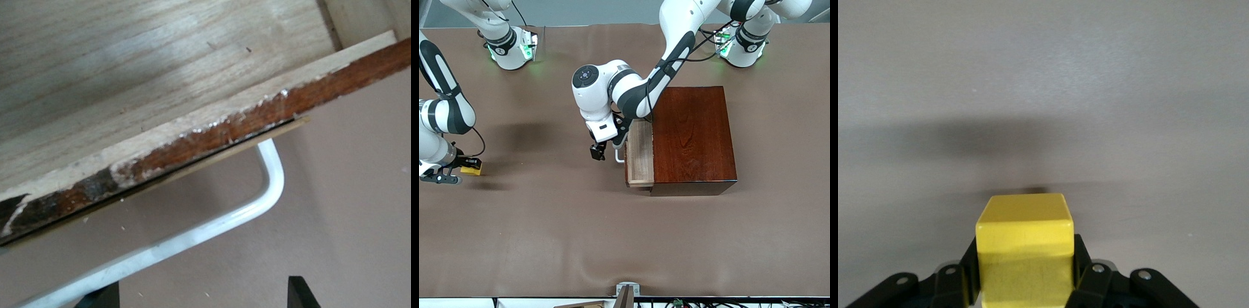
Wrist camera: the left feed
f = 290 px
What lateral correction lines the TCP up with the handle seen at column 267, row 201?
Right 1.3 in.
